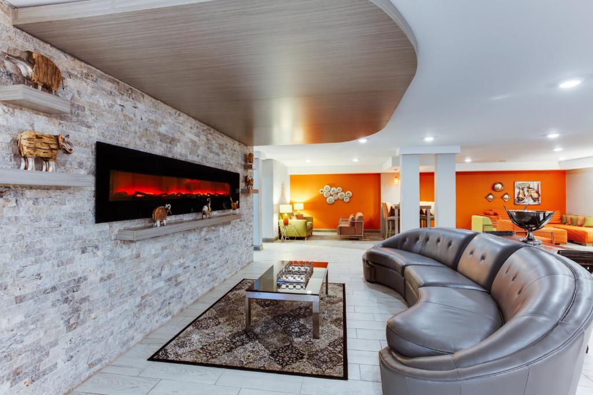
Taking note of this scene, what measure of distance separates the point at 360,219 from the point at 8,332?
8.13 metres

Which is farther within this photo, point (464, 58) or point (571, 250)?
point (571, 250)

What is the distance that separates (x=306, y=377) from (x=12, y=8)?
3.02m

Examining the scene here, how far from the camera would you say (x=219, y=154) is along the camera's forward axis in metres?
4.49

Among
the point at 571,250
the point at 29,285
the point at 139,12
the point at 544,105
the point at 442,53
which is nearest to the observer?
the point at 139,12

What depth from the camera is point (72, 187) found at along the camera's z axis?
2.09m

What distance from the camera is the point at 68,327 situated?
2.05 m

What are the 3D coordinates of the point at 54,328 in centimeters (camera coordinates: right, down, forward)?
(-162, 88, 196)

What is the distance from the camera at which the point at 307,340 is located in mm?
2729

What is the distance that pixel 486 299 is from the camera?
98.9 inches

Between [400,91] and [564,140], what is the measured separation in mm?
5470

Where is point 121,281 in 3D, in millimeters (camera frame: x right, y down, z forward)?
(-1519, 728, 2531)

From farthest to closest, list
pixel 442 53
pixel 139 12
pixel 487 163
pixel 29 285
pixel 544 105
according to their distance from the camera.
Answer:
pixel 487 163
pixel 544 105
pixel 442 53
pixel 29 285
pixel 139 12

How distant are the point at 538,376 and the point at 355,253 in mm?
5675

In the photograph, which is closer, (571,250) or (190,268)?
(571,250)

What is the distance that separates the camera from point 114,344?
2.46 m

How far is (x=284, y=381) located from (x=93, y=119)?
2.47m

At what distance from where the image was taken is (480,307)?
229cm

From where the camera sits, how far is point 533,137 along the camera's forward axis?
18.6 feet

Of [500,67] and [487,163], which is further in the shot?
[487,163]

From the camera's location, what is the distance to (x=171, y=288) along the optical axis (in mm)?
3230

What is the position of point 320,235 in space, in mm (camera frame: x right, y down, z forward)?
(852, 1335, 10352)

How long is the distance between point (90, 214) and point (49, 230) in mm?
315
